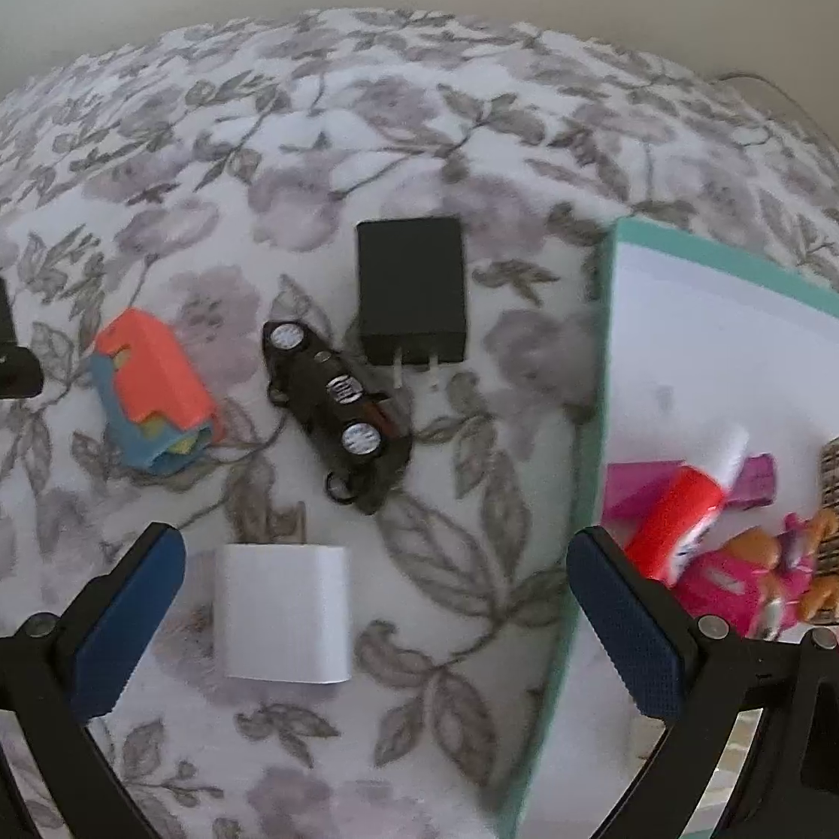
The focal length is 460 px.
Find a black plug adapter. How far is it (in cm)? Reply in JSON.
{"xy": [412, 290], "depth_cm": 16.1}
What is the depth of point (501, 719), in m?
0.121
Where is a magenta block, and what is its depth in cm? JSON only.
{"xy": [642, 486], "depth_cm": 13.6}
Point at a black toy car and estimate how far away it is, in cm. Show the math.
Pixel: (337, 410)
Opposite edges: (281, 320), (388, 494)
Size in the image = sqrt((388 - 281)**2 + (494 - 320)**2) = 204 px
Real size ~ 6.7 cm
Distance = focal length * real size / size in the image = 460 * 6.7 / 204 = 15.1 cm
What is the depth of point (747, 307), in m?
0.165
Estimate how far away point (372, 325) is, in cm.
15.8
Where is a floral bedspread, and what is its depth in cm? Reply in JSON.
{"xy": [364, 110], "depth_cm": 25.0}
